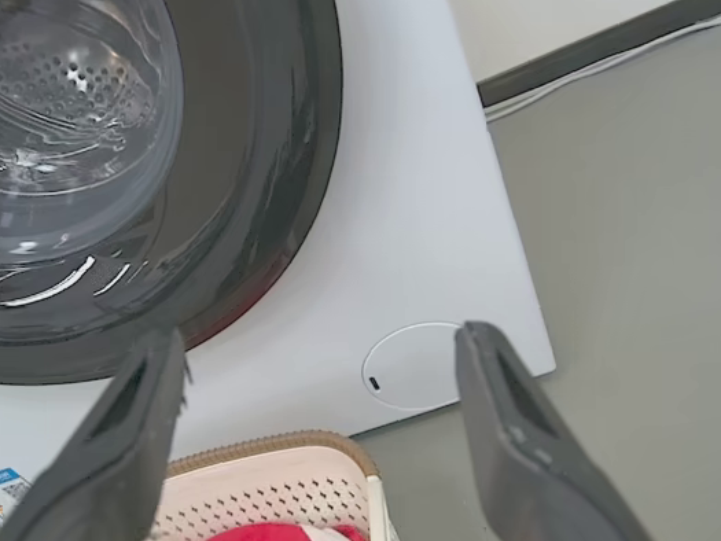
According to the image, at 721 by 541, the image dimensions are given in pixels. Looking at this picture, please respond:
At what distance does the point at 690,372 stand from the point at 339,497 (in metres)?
0.316

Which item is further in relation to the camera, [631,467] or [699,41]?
[699,41]

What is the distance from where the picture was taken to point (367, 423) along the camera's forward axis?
2.207ft

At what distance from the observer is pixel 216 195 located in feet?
1.446

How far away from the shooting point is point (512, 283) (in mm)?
576

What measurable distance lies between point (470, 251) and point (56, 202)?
317 millimetres

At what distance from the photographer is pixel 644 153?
2.651 ft

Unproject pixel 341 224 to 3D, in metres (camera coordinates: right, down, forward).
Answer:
(-0.014, -0.034, 0.510)

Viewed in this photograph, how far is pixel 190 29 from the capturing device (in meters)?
0.374

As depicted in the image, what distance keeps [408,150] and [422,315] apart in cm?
16.5

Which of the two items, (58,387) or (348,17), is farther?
(58,387)

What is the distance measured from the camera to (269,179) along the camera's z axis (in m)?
0.434

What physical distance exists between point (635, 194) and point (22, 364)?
640 mm

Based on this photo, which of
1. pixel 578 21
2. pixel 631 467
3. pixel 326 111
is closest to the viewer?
pixel 326 111

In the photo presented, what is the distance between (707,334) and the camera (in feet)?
2.048

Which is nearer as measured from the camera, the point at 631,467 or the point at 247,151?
the point at 247,151

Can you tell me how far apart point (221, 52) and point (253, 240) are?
13.5 cm

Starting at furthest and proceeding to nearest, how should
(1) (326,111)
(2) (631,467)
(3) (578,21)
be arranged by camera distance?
(3) (578,21) > (2) (631,467) > (1) (326,111)

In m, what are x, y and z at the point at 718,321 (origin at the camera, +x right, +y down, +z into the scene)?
(0.318, 0.046, 0.627)

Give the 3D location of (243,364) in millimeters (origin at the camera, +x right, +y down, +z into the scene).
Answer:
(-102, 84, 599)

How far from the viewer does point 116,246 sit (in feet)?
1.561

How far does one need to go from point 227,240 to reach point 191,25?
0.150m

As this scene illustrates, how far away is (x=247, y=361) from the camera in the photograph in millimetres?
597
